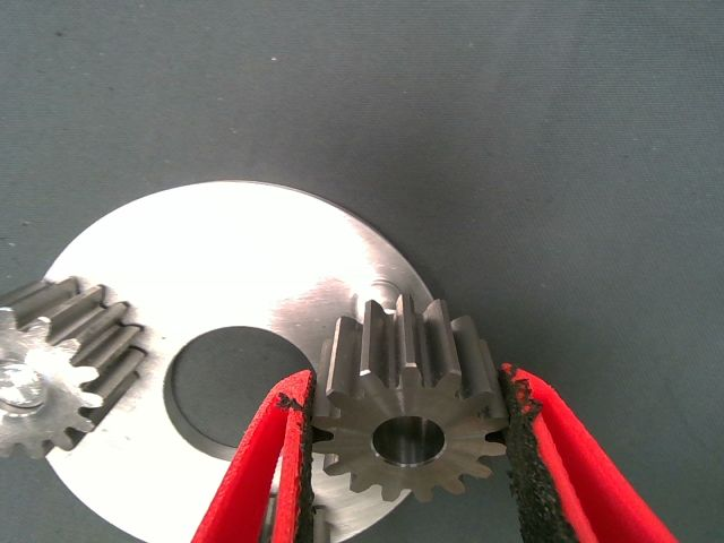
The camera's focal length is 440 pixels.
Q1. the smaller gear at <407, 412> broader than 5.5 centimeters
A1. no

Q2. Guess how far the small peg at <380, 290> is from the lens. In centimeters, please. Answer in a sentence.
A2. The distance from the camera to the small peg at <380, 290> is 13.2 centimeters.

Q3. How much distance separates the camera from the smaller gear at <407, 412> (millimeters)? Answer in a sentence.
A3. From the viewpoint of this photo, the smaller gear at <407, 412> is 84 millimeters away.

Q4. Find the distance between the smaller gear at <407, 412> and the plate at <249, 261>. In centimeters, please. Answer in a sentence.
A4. The smaller gear at <407, 412> and the plate at <249, 261> sit about 7.1 centimeters from each other.

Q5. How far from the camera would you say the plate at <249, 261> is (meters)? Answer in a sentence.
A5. From the lens, the plate at <249, 261> is about 0.131 meters away.

